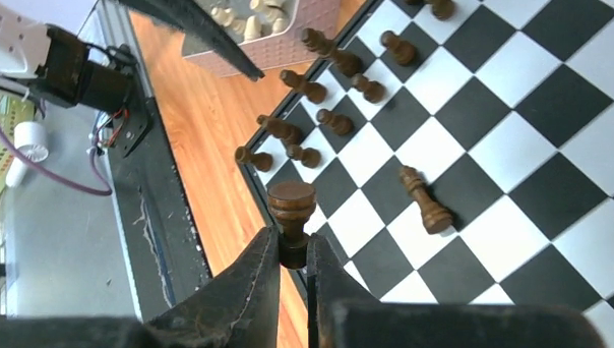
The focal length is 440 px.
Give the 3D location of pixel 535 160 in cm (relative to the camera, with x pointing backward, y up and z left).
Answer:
(-24.1, 0.8, -12.7)

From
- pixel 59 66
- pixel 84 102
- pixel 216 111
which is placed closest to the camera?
pixel 216 111

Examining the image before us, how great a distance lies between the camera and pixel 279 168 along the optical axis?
14.74 inches

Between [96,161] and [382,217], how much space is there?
1.727 feet

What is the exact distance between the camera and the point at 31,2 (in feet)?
2.593

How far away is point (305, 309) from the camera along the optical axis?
0.346m

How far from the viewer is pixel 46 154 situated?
2.657 ft

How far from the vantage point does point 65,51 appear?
0.549 metres

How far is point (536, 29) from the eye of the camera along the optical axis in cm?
25.8

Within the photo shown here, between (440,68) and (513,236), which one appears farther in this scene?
(440,68)

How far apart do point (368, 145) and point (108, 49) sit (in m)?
0.520

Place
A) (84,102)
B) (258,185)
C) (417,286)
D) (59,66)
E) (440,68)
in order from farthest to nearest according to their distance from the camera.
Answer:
1. (84,102)
2. (59,66)
3. (258,185)
4. (440,68)
5. (417,286)

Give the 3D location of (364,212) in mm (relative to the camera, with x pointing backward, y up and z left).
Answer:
(-307, -27, -40)

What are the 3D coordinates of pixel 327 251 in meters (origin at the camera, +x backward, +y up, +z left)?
(-0.120, -0.021, -0.006)

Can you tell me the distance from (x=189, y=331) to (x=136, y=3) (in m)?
0.142

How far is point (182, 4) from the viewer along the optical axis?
135mm

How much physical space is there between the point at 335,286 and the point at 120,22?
765 mm

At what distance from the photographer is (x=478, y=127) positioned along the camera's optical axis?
0.267 metres

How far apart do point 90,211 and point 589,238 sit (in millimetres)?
625

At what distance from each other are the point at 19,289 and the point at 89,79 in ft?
1.384

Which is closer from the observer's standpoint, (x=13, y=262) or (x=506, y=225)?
(x=506, y=225)

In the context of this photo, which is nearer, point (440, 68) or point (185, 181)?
point (440, 68)

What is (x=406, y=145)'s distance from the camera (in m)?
0.297
